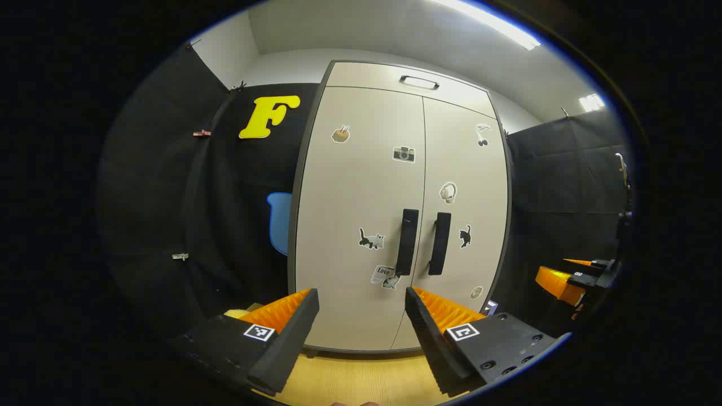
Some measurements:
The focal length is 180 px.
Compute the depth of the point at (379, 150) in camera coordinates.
0.349 m.
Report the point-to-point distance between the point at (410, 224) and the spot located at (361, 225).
0.093 m.
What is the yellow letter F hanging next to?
The tall cabinet
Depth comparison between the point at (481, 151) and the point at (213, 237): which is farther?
The point at (213, 237).
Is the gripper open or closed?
Open
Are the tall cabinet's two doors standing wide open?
No
